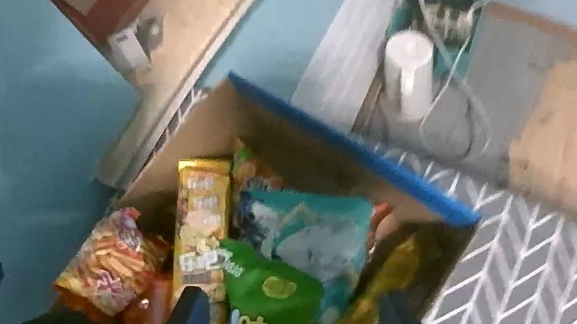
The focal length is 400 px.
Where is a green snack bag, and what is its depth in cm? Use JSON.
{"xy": [274, 301], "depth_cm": 22.3}
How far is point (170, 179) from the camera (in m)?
0.323
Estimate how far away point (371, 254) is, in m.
0.317
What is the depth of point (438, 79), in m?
1.111
